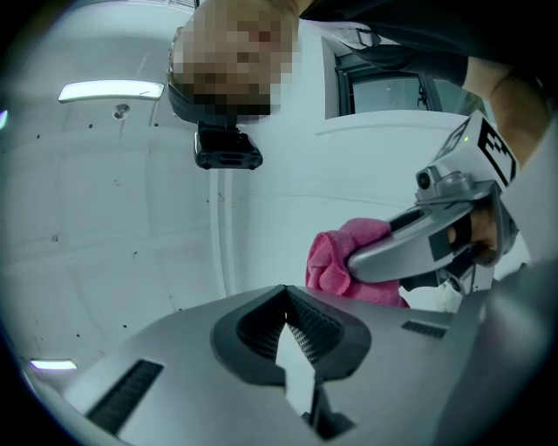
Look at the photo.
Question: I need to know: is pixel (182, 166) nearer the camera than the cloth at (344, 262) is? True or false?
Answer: False

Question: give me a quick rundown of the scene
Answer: Wide fisheye view, apparently tilted up, with a gripper's dark ribbed jaws at the bottom and a white wall and ceiling with bright light panels behind. A person with a blurred-out face and a black device on their head leans in from the top. On the right, a hand-held grey and white gripper with a black-and-white marker is at a pink cloth.

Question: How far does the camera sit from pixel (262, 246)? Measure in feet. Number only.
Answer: 5.1

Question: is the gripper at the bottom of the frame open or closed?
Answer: The jaws look closed or nearly so, with their tips meeting.

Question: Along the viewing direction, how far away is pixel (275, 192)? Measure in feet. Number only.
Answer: 4.2

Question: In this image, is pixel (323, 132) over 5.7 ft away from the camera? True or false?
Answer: False

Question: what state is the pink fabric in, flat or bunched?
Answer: bunched up

